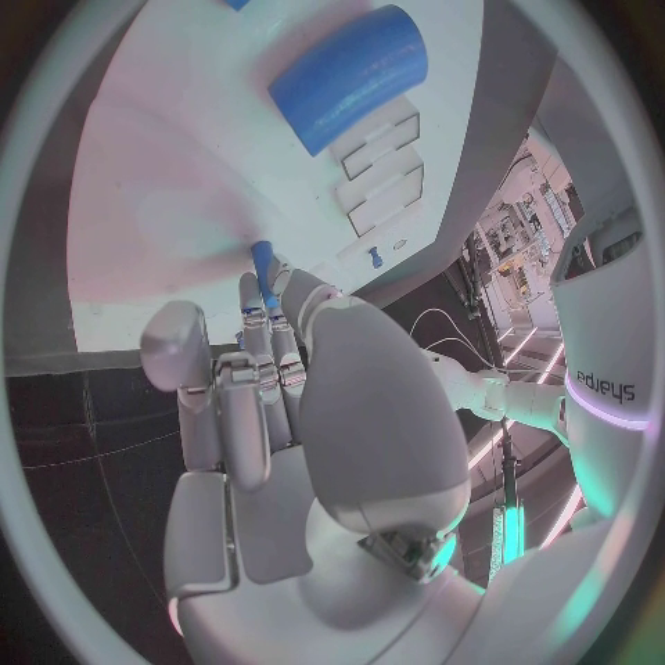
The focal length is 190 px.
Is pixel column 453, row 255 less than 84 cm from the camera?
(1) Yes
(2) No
1
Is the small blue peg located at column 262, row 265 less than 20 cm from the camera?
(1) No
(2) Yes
2
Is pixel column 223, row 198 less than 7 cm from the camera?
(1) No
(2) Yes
1
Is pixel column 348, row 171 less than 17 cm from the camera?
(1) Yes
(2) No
1
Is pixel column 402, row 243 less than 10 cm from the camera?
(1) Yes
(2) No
2
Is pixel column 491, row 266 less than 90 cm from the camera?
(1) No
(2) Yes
1
